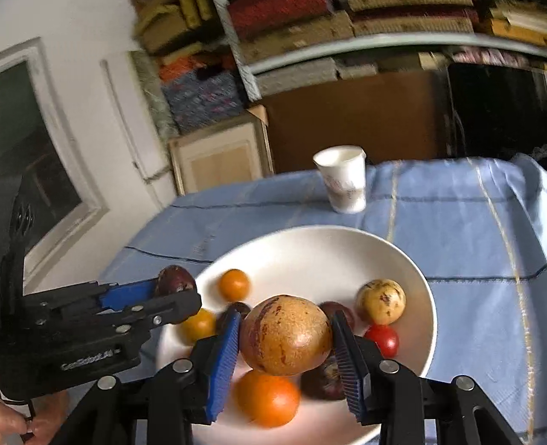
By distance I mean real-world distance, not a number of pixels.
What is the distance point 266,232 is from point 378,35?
3.326ft

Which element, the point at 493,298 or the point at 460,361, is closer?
the point at 460,361

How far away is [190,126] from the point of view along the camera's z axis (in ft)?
5.022

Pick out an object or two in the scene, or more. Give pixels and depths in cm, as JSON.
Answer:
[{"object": "tan fruit", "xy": [286, 335], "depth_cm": 10.1}]

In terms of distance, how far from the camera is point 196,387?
6.6 centimetres

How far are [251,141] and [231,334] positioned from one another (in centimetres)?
125.4

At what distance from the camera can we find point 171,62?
4.368ft

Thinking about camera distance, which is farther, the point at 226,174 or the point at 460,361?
the point at 226,174

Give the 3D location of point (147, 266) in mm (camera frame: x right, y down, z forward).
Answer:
(-231, 75, 437)

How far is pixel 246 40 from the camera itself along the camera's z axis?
1047mm

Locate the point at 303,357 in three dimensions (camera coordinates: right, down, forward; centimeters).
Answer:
(1.2, 5.7, 10.1)

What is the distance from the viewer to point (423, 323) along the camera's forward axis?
16.7cm

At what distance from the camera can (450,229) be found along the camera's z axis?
28.1 cm

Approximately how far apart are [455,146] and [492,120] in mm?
215

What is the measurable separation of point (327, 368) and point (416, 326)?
0.077 metres

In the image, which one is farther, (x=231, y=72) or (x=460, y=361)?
(x=231, y=72)

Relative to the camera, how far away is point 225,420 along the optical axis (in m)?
0.163

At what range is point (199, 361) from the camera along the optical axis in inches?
3.03
